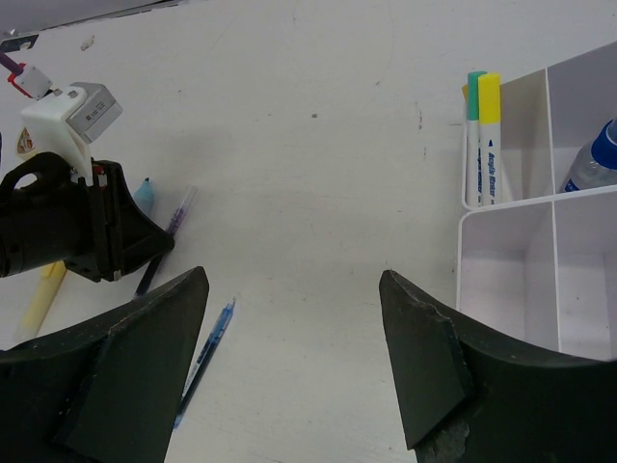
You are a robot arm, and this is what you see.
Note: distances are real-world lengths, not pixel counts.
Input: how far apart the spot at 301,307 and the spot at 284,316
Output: Roughly 1.7 cm.
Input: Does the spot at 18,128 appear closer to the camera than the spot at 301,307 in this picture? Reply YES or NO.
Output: NO.
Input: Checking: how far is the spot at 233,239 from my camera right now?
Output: Roughly 38.0 cm.
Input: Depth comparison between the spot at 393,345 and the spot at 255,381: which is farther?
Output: The spot at 255,381.
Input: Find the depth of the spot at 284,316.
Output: Roughly 33.2 cm.
